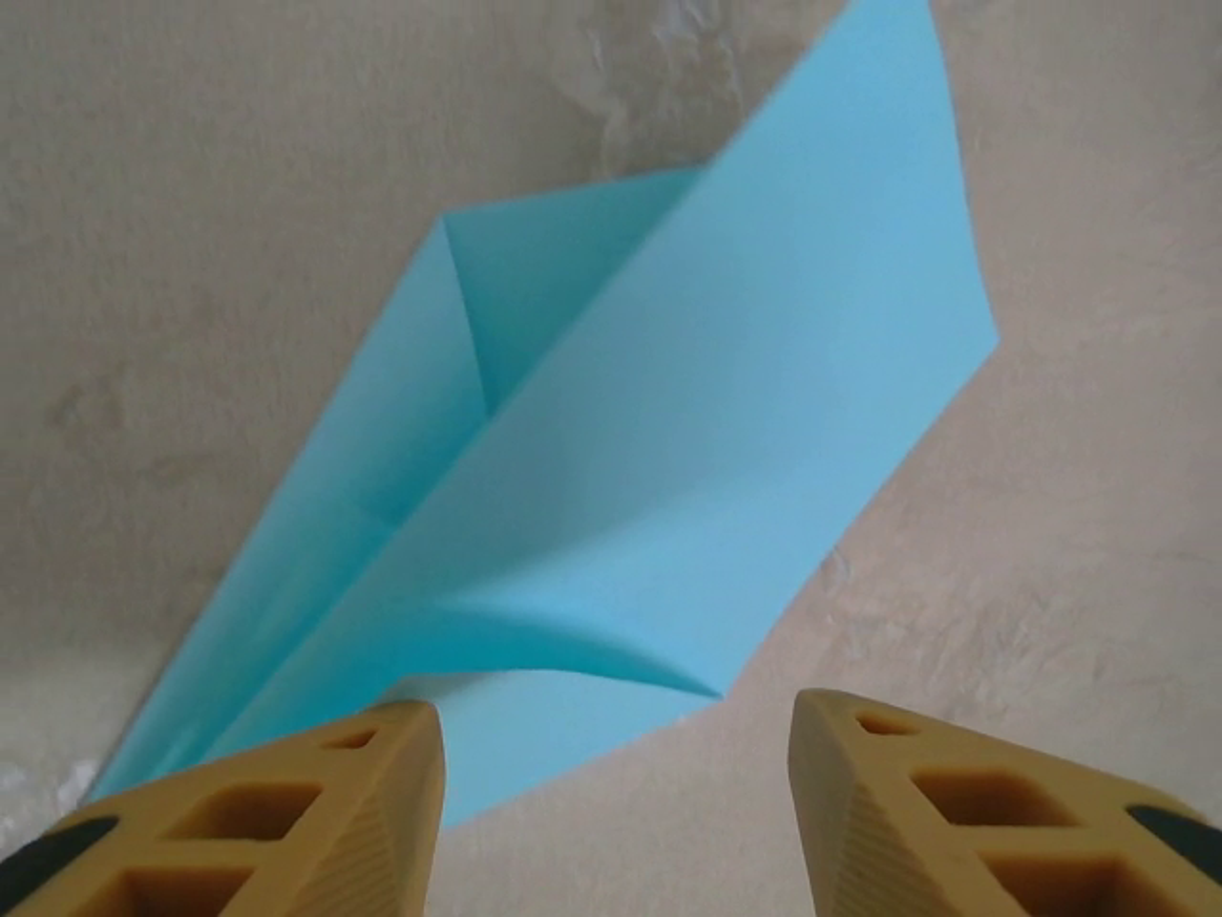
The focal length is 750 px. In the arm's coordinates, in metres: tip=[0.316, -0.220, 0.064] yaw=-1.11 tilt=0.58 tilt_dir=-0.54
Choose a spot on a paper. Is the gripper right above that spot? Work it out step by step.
Paper: pixel (631, 459)
Where the gripper would land: (495, 618)
Error right in the picture ≈ 0.027 m
Error up in the picture ≈ 0.026 m
Picture right, in the arm's axes = (cos(yaw), sin(yaw)) = (cos(-1.11), sin(-1.11)) = (0.445, -0.896)
Picture up, in the arm's axes = (-sin(yaw), cos(yaw)) = (0.896, 0.445)
Move = error right × picture right + error up × picture up = 0.027 × (0.445, -0.896) + 0.026 × (0.896, 0.445) = (0.035, -0.013) m
Goal = tip + move = (0.316, -0.220) + (0.035, -0.013) = (0.351, -0.233) m
Distance to move = √(0.035² + (-0.013)²) = 0.037 m
Lined up (within 0.02 m)? 0.037 ≥ 0.02, so no
